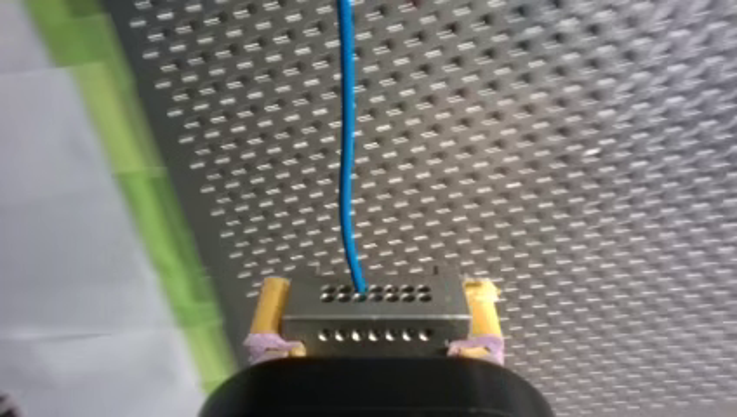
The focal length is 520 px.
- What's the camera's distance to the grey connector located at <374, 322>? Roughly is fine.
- about 11cm
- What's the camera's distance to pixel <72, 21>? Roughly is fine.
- about 34cm
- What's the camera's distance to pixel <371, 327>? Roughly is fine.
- about 11cm
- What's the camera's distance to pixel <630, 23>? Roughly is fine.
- about 30cm
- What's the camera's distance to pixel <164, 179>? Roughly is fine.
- about 39cm
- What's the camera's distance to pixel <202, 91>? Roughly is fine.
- about 35cm
